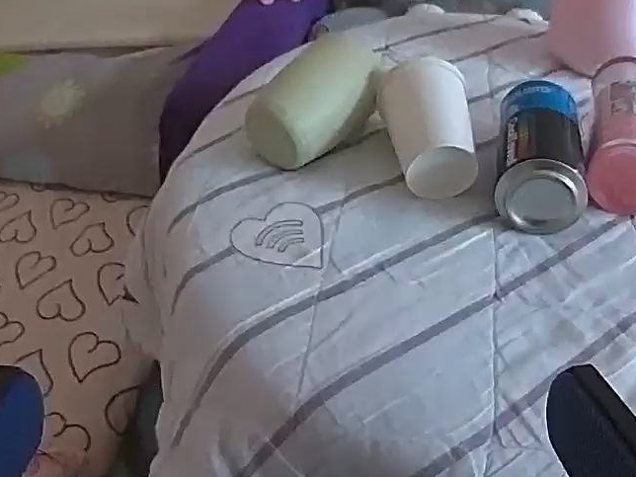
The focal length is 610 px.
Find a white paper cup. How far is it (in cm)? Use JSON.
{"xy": [422, 100], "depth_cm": 43.4}
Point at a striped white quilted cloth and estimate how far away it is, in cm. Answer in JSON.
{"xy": [361, 350], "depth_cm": 34.0}
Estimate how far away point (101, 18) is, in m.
1.435
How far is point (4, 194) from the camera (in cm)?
121.3
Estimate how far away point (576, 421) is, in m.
0.097
